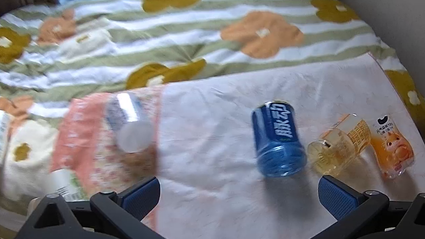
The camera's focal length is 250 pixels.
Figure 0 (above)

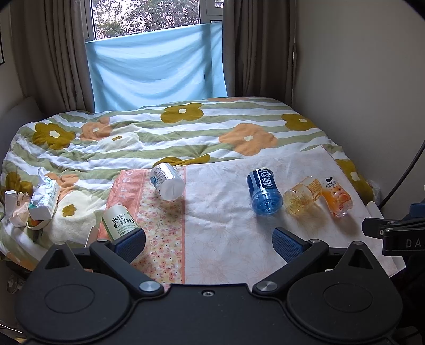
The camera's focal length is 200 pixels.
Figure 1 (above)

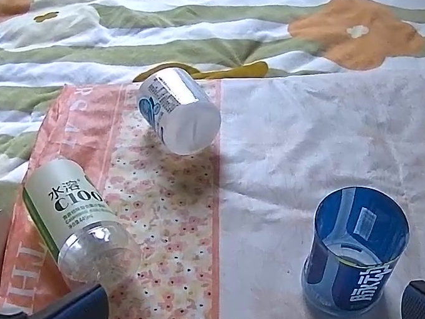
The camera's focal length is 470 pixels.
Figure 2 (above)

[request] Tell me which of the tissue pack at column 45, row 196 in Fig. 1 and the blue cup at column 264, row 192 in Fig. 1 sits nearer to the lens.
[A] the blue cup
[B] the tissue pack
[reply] [A] the blue cup
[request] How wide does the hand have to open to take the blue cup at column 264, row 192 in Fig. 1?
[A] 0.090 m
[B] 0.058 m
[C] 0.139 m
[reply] [B] 0.058 m
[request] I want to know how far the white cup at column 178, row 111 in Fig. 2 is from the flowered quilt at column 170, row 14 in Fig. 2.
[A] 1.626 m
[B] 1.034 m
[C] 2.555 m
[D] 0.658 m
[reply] [D] 0.658 m
